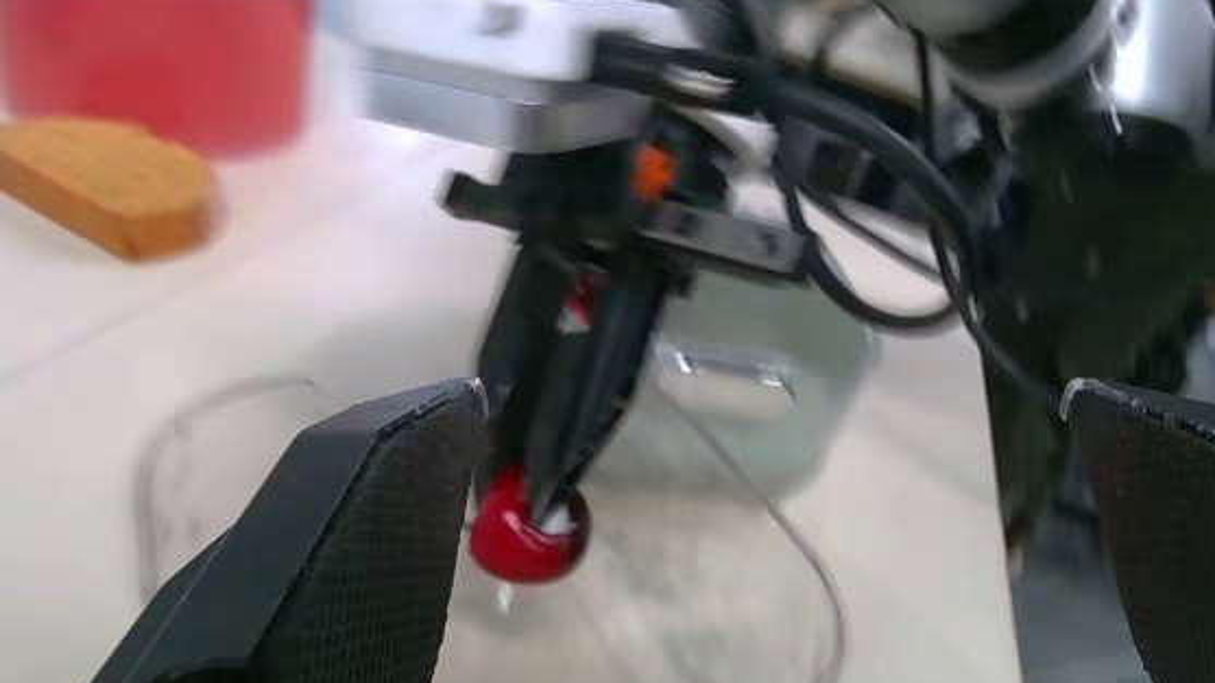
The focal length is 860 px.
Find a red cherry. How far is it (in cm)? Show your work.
Location: (511, 548)
Edges: (479, 511), (582, 552)
Size in pixels = sqrt((582 - 479)^2 + (552 - 511)^2) = 111 px
Actual size: about 2.8 cm
Distance from the camera = focal length * actual size / size in pixels = 860 * 2.8 / 111 = 21.7 cm
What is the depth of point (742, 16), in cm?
21.7
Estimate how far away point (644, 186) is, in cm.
20.4
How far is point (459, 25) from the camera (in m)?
0.155
